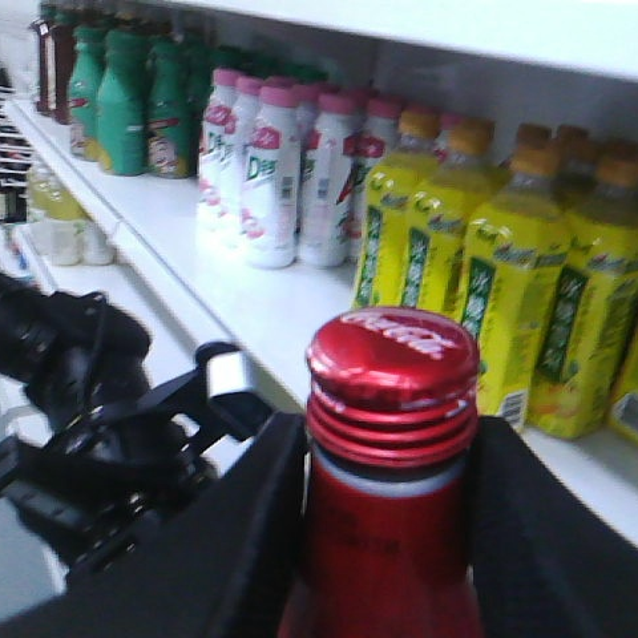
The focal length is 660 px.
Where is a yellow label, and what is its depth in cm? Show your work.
Location: (598, 289)
Edges: (565, 436), (613, 223)
Span in pixels = sqrt((613 - 565)^2 + (436 - 223)^2) = 218 px
True span: about 16.2 cm
Depth = focal length * true span / span in pixels = 660 * 16.2 / 218 = 49.0 cm
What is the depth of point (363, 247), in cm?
56.0
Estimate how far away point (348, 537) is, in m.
0.10
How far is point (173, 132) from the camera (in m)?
1.05
